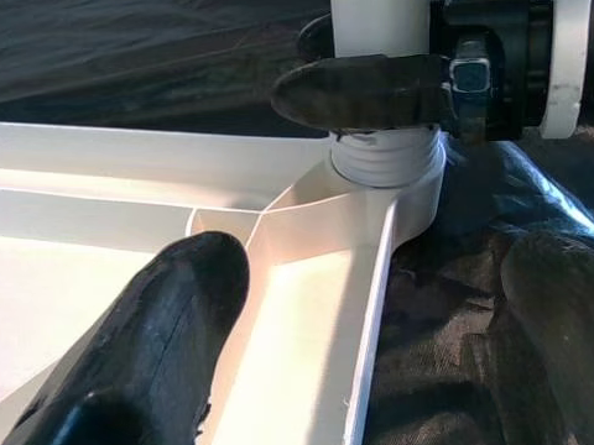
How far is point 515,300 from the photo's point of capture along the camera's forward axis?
3.90 inches

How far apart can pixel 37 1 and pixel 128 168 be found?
1.115ft

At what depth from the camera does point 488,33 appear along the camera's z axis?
0.161 metres

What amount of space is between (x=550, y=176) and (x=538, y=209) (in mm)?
29

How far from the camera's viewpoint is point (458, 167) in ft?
0.864

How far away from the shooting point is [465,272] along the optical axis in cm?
21.1

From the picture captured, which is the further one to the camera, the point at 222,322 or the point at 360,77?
the point at 360,77

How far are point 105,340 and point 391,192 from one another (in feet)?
0.540

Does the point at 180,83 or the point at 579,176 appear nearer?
the point at 579,176

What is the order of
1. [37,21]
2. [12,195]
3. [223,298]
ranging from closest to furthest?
1. [223,298]
2. [12,195]
3. [37,21]

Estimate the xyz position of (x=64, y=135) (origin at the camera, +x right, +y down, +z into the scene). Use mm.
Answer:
(-122, -46, 273)

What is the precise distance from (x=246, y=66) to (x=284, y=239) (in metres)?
0.188

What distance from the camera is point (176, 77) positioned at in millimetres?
357

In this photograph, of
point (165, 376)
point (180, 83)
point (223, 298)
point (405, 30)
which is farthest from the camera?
point (180, 83)

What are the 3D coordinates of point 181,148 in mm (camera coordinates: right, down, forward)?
(-59, -38, 260)

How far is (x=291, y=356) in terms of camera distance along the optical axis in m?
0.190

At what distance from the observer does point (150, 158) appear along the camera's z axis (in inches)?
10.57

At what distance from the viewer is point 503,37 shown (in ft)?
0.522

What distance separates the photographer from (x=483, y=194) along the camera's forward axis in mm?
246

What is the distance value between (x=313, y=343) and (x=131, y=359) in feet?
0.442

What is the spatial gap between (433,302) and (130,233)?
138 mm

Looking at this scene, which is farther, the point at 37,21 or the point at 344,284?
the point at 37,21

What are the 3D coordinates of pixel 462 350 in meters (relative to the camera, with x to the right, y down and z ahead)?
(0.062, 0.048, 0.187)
